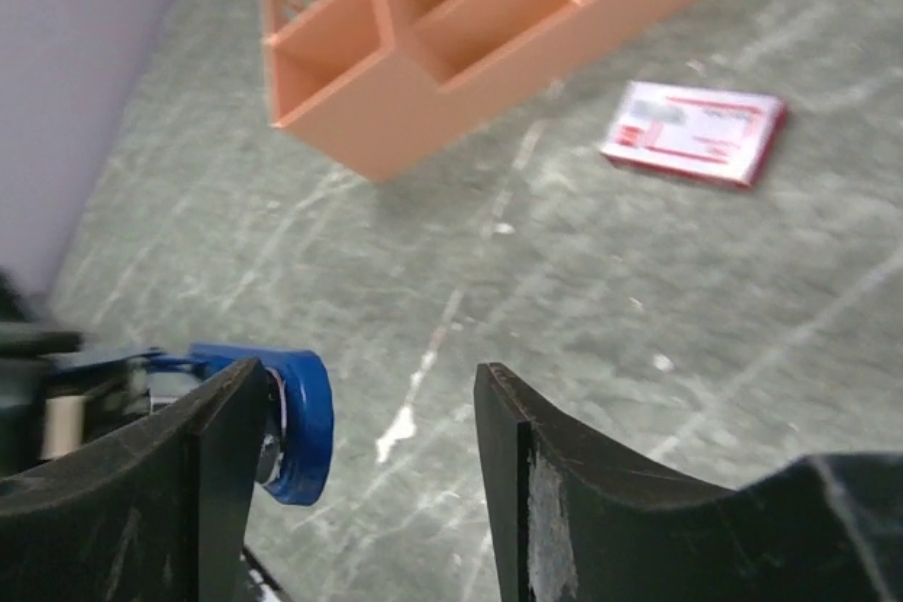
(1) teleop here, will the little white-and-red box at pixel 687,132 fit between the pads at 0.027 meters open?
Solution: Nope
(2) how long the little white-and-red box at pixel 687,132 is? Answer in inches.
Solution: 2.8 inches
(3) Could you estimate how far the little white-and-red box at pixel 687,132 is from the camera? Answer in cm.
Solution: 28.6 centimeters
